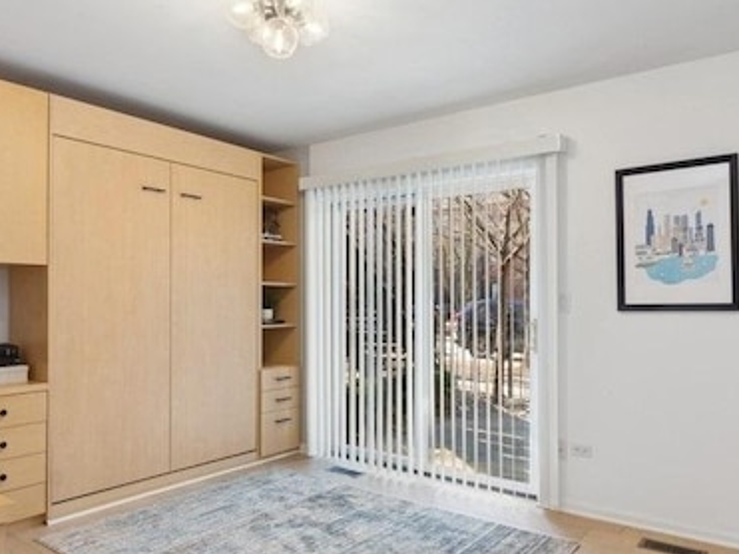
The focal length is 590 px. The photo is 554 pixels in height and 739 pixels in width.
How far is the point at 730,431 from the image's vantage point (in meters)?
2.79

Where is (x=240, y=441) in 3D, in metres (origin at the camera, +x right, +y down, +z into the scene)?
(-0.91, 1.16, 4.08)

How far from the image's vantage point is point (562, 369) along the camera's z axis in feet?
10.8

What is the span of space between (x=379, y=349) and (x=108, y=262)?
182cm

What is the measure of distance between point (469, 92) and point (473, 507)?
2393 mm

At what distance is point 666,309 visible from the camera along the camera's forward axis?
2.99m

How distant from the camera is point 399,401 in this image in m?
3.99

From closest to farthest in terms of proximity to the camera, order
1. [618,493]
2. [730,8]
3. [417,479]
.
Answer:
[730,8]
[618,493]
[417,479]

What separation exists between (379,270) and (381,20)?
1.83 meters

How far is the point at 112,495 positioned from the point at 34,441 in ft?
1.85

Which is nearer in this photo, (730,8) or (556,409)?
(730,8)

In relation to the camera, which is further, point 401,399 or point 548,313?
point 401,399

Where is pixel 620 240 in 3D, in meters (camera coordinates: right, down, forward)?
(1.34, -0.19, 3.14)

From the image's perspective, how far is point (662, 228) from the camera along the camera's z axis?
302 centimetres

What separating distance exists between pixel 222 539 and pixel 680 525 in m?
2.30

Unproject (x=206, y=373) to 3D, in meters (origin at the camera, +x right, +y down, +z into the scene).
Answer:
(-1.09, 0.65, 3.91)

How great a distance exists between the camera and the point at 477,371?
3.67m

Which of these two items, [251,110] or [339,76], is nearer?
[339,76]

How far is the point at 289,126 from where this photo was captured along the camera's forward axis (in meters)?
4.20

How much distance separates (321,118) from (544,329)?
201 centimetres

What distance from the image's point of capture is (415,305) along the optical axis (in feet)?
12.9

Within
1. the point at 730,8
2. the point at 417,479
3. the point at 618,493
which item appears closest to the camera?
the point at 730,8

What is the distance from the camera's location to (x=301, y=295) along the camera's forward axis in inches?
181
